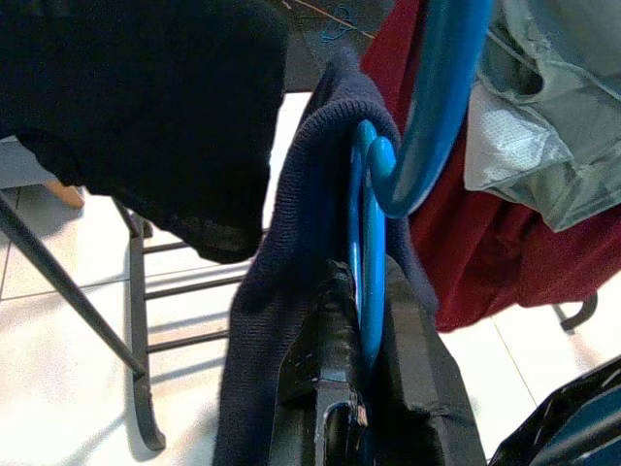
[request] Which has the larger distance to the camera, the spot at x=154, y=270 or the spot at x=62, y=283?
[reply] The spot at x=154, y=270
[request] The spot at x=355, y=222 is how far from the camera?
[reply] 0.099m
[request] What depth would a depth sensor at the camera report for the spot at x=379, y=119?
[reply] 0.097m
